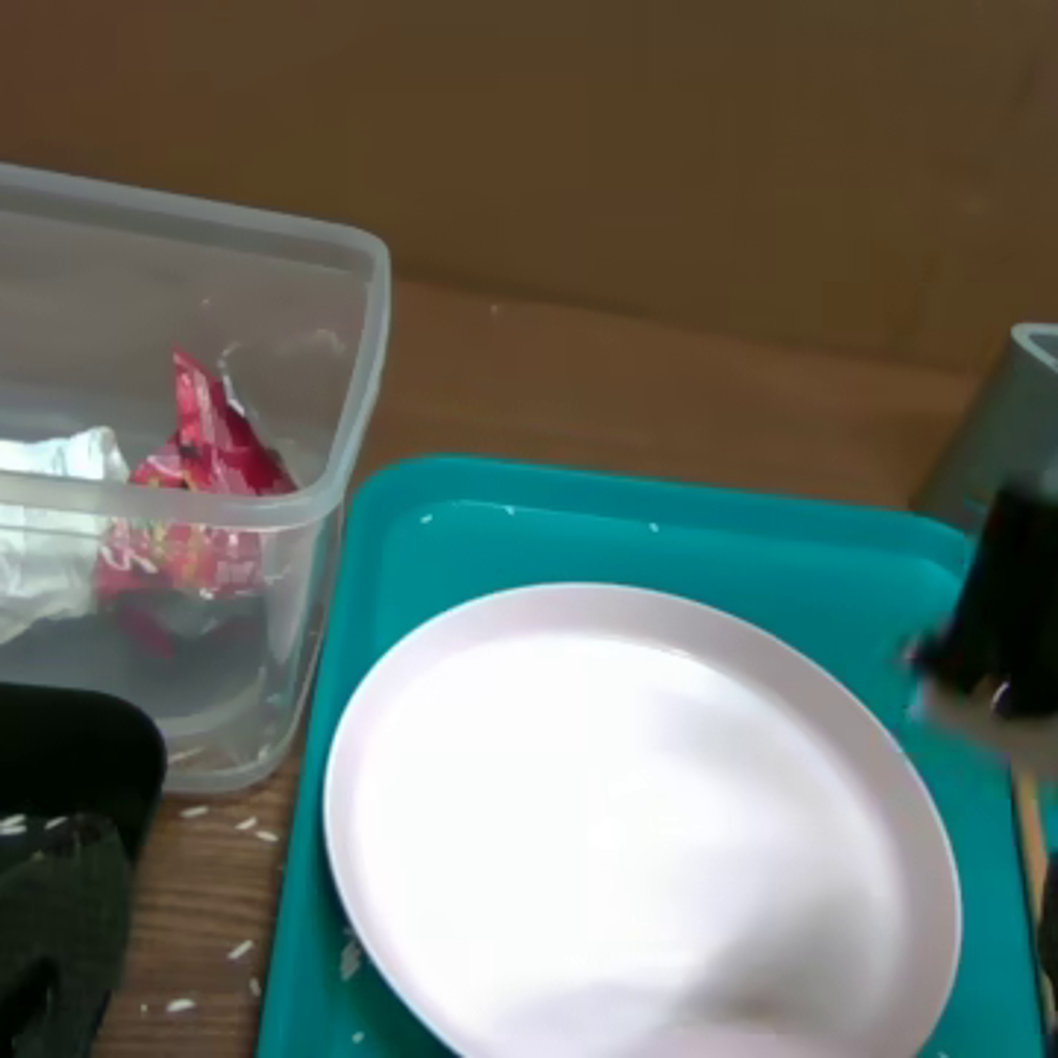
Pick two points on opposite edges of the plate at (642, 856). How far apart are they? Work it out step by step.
Real size ≈ 18.5 cm
Edges: (324, 822), (938, 818)
Apparent size = √((938 − 324)² + (822 − 818)²) = 614 px
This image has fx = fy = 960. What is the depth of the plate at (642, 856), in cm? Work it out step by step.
Depth = focal length × real size ÷ apparent size = 960 × 18.5 ÷ 614 = 28.9 cm
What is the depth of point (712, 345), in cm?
61.5
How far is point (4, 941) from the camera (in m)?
0.074
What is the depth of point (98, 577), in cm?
23.1
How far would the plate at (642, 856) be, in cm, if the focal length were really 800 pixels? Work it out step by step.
Depth = focal length × real size ÷ apparent size = 800 × 18.5 ÷ 614 = 24.1 cm
